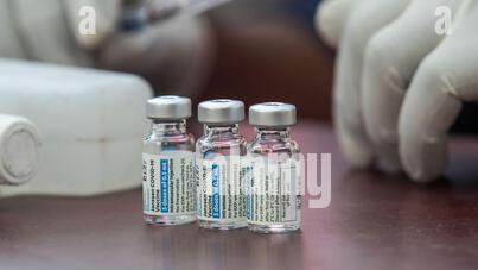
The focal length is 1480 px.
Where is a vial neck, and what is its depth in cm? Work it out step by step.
Position in the image: (170, 127)
Opposite edges: (152, 129), (186, 126)
Span in the image = √((186 - 152)² + (129 - 126)²) = 34 px
Actual span ≈ 1.1 cm
Distance = focal length × actual span / span in the image = 1480 × 1.1 / 34 = 47.9 cm
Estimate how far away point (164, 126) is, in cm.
46.3
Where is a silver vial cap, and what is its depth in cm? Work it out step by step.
Position in the image: (221, 112)
Opposite edges: (198, 113), (243, 111)
Span in the image = √((243 - 198)² + (113 - 111)²) = 45 px
Actual span ≈ 1.4 cm
Distance = focal length × actual span / span in the image = 1480 × 1.4 / 45 = 46.0 cm
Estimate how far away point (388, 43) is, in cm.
49.8
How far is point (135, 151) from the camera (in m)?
0.516
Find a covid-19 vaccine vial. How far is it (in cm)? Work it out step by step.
Position in the image: (169, 163)
Opposite edges: (169, 96), (169, 224)
Span in the image = 224 - 96 = 128 px
Actual span ≈ 3.9 cm
Distance = focal length × actual span / span in the image = 1480 × 3.9 / 128 = 45.1 cm
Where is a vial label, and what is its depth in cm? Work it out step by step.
Position in the image: (273, 192)
Opposite edges: (271, 161), (275, 224)
Span in the image = √((275 - 271)² + (224 - 161)²) = 63 px
Actual span ≈ 1.9 cm
Distance = focal length × actual span / span in the image = 1480 × 1.9 / 63 = 44.6 cm
